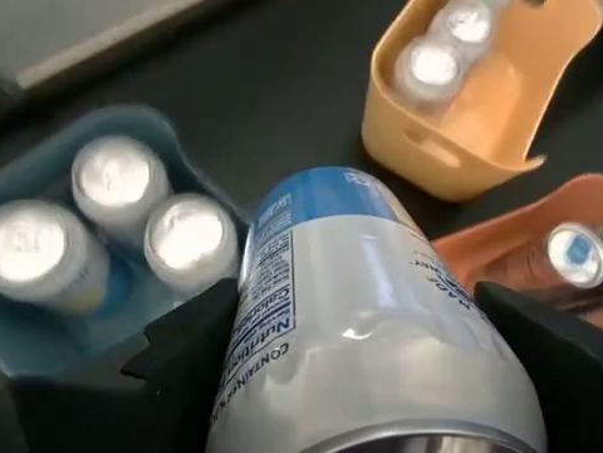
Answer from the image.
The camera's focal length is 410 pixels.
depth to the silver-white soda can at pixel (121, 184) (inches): 10.7
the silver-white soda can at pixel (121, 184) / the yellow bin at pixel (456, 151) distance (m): 0.270
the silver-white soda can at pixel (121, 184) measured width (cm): 6.1
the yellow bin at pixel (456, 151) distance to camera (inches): 14.1
